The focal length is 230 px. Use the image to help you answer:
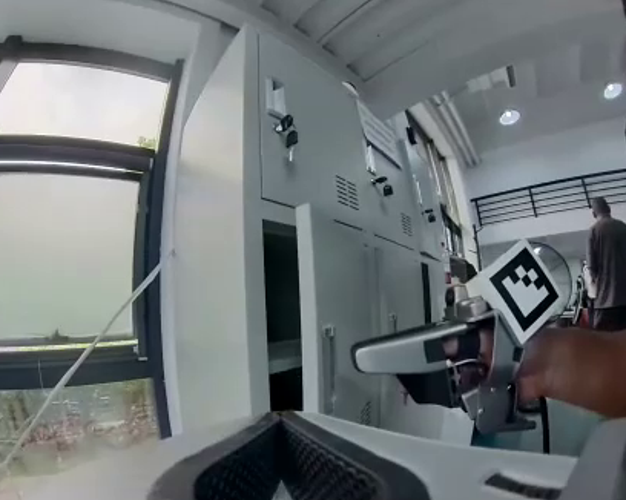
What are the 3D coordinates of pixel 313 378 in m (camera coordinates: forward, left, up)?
(0.235, -0.004, -0.143)

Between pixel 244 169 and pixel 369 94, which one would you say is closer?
pixel 244 169

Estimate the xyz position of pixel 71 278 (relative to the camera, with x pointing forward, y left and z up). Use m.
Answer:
(0.616, 0.931, -0.060)

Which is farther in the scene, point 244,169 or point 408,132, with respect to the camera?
point 408,132

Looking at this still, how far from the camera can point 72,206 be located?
667 mm

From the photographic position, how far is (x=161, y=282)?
28.57 inches

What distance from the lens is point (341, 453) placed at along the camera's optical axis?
0.198 ft

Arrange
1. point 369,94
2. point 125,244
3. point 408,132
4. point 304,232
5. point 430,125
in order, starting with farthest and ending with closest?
point 430,125 > point 408,132 > point 369,94 > point 125,244 > point 304,232

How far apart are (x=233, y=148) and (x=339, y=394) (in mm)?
395

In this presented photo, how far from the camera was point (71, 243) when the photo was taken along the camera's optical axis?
64.1 cm

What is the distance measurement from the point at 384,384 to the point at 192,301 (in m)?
0.46

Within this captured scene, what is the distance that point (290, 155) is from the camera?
386mm

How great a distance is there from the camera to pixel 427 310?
2.281 ft

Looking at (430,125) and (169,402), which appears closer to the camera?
(169,402)

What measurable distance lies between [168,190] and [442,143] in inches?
258.72

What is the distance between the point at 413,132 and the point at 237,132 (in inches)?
115.22

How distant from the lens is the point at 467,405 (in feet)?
0.60

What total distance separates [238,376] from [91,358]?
0.74 meters

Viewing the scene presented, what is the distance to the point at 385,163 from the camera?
0.68 m

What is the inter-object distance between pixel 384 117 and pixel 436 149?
16.484 ft

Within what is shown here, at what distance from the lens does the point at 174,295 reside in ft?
1.85

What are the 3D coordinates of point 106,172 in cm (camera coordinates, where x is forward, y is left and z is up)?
(76.8, 85.2, 38.2)

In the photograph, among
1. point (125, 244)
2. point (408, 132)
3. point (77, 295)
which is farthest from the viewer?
point (408, 132)
